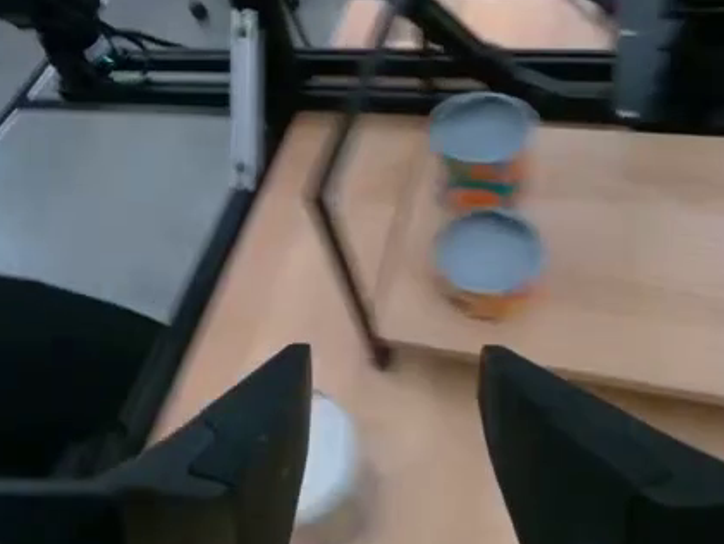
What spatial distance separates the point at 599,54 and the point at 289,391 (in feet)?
1.696

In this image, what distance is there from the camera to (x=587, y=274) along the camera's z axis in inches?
13.79

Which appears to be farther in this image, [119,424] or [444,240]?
[119,424]

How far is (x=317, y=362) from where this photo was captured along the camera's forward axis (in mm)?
396

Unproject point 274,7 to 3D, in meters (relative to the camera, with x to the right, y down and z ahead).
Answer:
(-0.078, -0.232, 0.488)

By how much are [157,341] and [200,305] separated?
0.142 feet

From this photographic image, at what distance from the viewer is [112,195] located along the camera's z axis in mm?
1548

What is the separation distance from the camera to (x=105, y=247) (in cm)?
143.1

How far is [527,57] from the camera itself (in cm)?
51.6

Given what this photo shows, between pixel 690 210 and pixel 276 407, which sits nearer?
pixel 276 407

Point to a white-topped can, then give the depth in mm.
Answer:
(325, 455), 261 mm

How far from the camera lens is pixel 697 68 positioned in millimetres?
427

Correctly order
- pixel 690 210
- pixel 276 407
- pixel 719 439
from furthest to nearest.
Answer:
pixel 690 210 → pixel 719 439 → pixel 276 407

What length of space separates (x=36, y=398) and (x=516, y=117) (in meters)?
0.445

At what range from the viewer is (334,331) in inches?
16.06

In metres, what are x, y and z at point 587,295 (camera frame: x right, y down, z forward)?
(0.138, 0.014, 0.342)

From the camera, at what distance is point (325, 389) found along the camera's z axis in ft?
1.254

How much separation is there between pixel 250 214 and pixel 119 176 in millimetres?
1272
